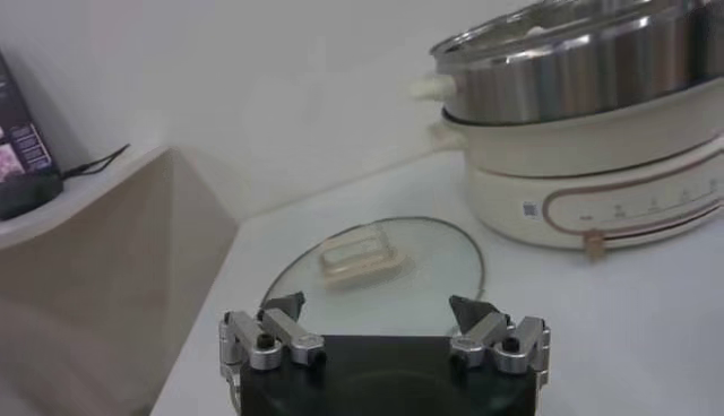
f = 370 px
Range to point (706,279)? 306 millimeters
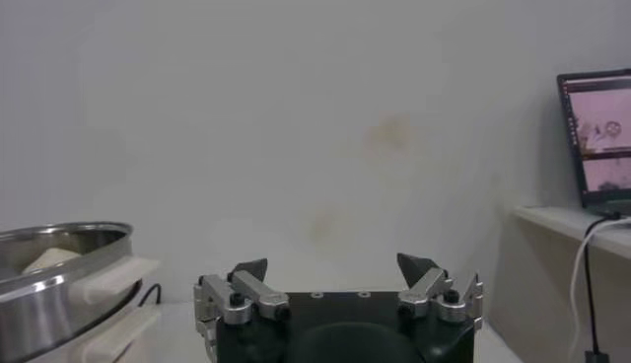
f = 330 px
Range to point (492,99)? 669 millimeters
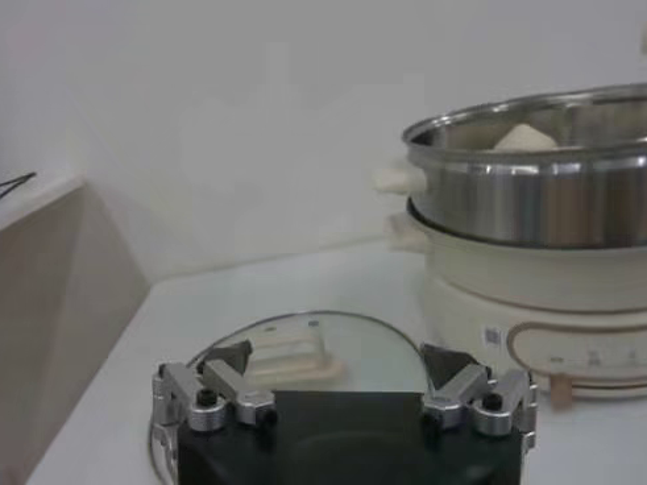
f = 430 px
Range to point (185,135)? 684 millimeters
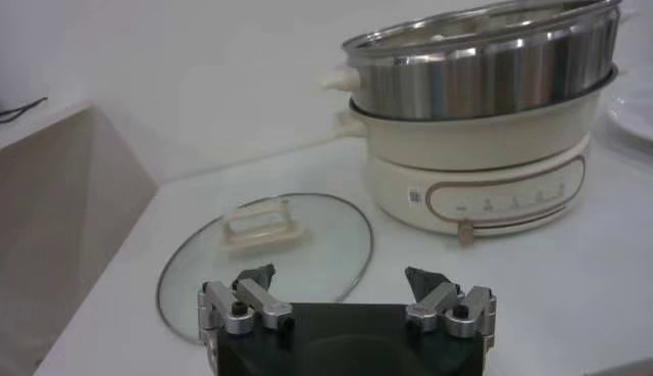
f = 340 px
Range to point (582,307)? 289 millimeters
